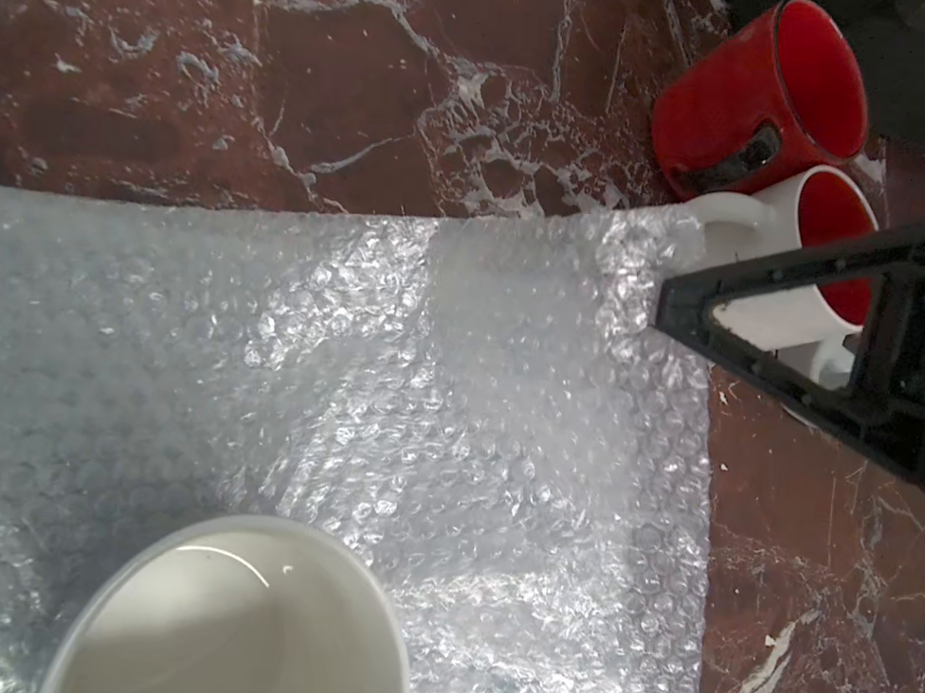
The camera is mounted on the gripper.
[INFO] the red mug near <762, 115> grasp width: 79 mm
